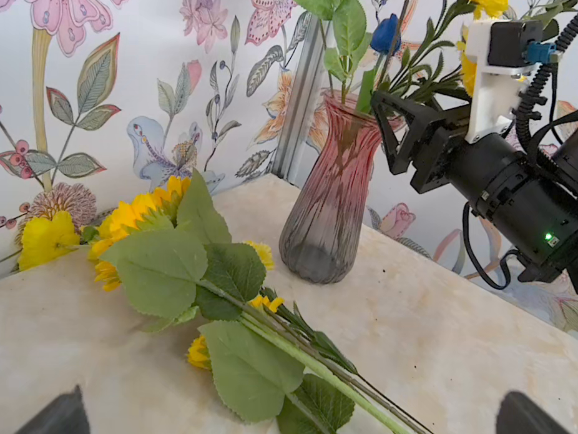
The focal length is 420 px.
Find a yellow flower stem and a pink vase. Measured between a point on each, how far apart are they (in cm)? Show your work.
Yellow flower stem: pixel (42, 37), depth ≈ 37.5 cm
Pink vase: pixel (321, 232), depth ≈ 52.5 cm
Gap across the image ≈ 31.5 cm
Depth gap = 52.5 - 37.5 = 15.0 cm
Total distance = √(gap across the image² + depth gap²) = √(31.5² + 15.0²) = 34.9 cm
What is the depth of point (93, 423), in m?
0.313
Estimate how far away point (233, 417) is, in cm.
34.7
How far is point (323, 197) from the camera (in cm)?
51.6
